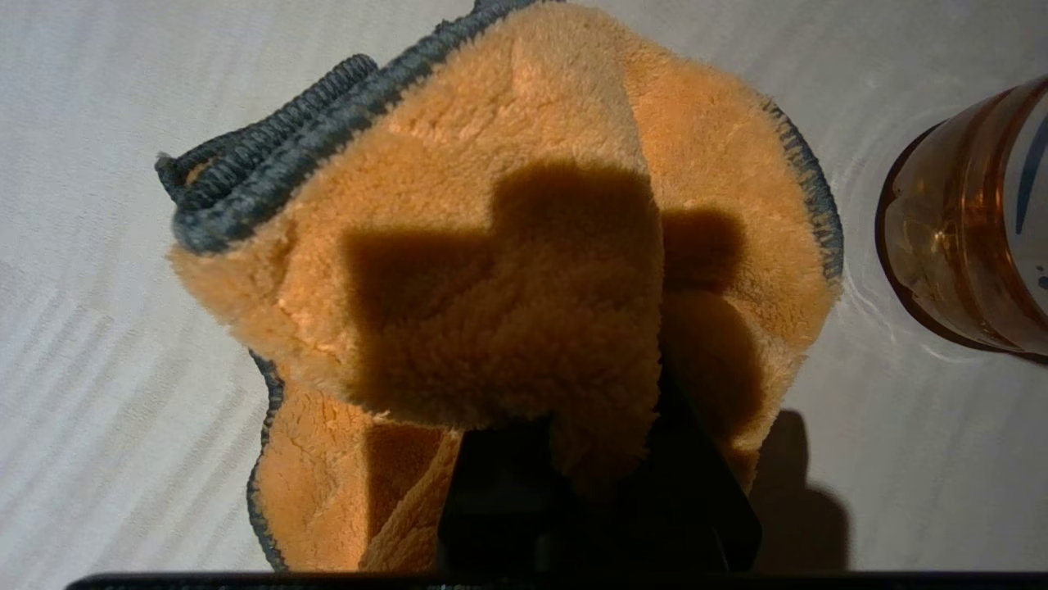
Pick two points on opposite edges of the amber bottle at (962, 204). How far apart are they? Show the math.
Actual size ≈ 6.0 cm
Edge pixels: (962, 111), (962, 342)
Apparent size = 342 − 111 = 231 px
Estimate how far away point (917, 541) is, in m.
0.150
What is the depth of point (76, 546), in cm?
14.9
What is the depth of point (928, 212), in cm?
13.0
